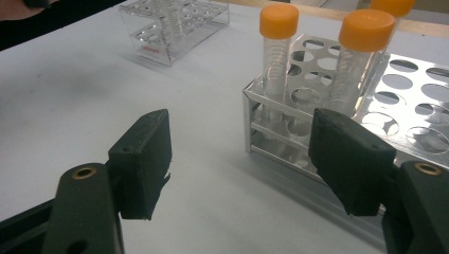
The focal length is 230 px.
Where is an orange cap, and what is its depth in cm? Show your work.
Location: (280, 15)
Edges: (259, 21), (297, 21)
Span in pixels = 297 - 259 = 38 px
Physical span ~ 1.9 cm
Depth = focal length * physical span / span in pixels = 230 * 1.9 / 38 = 11.5 cm
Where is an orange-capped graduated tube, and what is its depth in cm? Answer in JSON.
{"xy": [369, 23], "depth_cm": 9.9}
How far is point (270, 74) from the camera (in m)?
0.15
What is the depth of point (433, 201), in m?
0.06
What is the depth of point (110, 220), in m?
0.05
